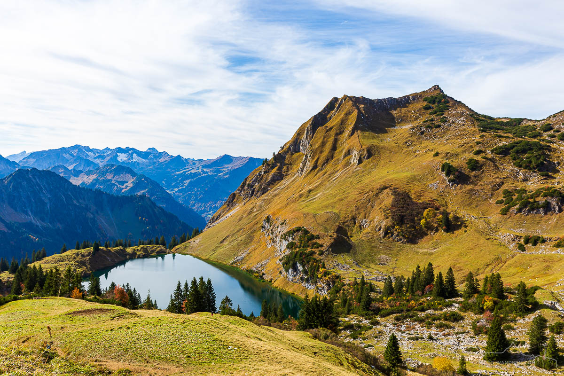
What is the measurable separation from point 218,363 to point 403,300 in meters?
67.0

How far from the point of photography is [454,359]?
49688mm

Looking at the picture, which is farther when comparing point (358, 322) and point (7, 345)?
point (358, 322)

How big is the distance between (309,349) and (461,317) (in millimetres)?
40652

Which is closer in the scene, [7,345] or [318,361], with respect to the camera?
[7,345]

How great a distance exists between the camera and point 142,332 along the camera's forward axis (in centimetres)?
3359

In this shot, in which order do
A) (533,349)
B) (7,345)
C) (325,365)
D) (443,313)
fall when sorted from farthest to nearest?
(443,313) → (533,349) → (325,365) → (7,345)

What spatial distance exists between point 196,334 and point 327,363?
1755cm

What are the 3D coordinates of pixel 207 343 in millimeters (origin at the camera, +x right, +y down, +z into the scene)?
(-8653, 18043, 32469)

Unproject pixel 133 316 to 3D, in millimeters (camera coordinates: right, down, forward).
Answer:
(-23498, 20231, 44156)

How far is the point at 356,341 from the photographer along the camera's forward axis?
65188mm

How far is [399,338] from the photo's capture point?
6112 centimetres

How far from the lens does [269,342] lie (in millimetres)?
38531

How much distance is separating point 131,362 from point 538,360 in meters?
55.2

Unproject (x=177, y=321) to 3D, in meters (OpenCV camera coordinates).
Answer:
(-14.29, 18.27, 38.19)

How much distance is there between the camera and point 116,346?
29.8m

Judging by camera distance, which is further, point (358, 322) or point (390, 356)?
point (358, 322)

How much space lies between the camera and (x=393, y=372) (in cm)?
4353

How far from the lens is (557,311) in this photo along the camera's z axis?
49844mm

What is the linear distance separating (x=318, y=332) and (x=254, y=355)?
102ft

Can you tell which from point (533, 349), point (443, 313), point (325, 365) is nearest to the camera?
point (325, 365)

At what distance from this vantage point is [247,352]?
3206 cm

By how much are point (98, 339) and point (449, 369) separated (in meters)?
50.9
